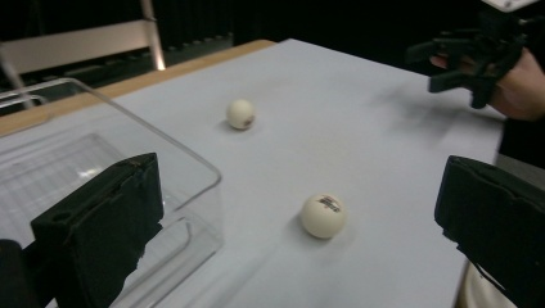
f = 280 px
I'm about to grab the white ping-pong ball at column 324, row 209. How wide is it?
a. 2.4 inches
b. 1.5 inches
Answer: b. 1.5 inches
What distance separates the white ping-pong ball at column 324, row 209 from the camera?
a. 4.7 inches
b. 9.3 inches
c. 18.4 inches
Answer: b. 9.3 inches
